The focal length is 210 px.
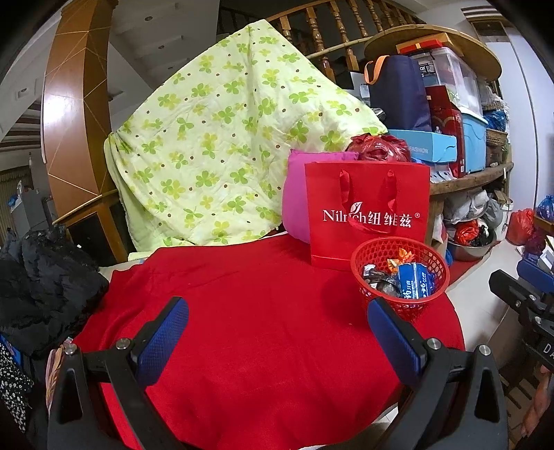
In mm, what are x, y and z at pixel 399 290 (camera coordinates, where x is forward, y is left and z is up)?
(360, -242, -105)

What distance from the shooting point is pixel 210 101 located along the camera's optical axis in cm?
100.0

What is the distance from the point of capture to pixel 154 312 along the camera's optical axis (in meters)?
0.61

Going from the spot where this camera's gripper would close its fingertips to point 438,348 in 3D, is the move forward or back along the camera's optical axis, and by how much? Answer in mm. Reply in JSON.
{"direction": "back", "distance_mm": 71}

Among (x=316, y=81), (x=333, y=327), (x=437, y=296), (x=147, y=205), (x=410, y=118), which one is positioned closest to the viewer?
(x=437, y=296)

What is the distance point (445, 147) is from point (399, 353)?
2.821 feet

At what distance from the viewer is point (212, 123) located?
104.3cm

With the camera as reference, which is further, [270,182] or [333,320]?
[270,182]

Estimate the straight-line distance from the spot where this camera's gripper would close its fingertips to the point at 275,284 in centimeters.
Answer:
54.6

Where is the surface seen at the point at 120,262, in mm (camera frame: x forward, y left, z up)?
(955, 876, -140)

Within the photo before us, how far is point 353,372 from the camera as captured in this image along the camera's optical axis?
0.34 metres

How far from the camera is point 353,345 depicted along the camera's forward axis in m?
0.40

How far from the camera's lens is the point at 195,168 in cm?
108.8

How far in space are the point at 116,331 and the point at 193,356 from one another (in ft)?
1.13

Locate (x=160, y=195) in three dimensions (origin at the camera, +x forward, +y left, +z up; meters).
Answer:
(1.024, 0.637, 0.229)

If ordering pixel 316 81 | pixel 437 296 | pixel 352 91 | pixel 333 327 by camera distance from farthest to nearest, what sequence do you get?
1. pixel 352 91
2. pixel 316 81
3. pixel 333 327
4. pixel 437 296

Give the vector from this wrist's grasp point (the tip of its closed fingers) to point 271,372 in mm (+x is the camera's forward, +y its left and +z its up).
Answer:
(246, 9, -243)

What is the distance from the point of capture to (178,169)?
41.66 inches

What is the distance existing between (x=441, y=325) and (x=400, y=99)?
81.0cm

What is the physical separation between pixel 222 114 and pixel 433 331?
4.379 ft

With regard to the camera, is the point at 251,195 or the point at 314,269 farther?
the point at 251,195

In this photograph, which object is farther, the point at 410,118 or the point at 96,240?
the point at 96,240

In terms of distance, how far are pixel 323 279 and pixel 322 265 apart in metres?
0.06

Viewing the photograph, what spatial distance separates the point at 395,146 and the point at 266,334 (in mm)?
693

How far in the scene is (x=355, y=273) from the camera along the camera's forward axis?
41.4 cm

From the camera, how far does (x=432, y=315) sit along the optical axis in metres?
0.42

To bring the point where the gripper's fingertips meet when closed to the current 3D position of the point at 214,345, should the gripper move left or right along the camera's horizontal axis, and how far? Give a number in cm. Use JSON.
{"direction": "left", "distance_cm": 15.4}
